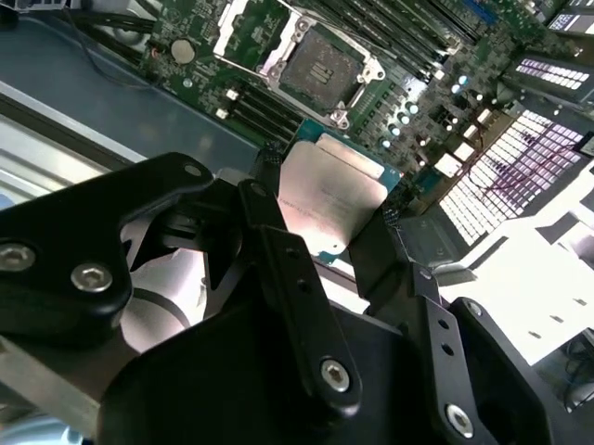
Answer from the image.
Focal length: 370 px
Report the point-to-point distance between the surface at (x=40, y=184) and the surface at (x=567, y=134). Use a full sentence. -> The real-world distance between the surface at (x=40, y=184) and the surface at (x=567, y=134) is approximately 51.4 centimetres.
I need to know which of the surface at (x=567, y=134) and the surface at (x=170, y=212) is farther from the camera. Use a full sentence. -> From the camera's viewpoint, the farther of the surface at (x=567, y=134) and the surface at (x=170, y=212) is the surface at (x=567, y=134).
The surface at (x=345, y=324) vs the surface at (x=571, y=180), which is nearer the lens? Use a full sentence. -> Of the surface at (x=345, y=324) and the surface at (x=571, y=180), the one in front from the camera's view is the surface at (x=345, y=324).
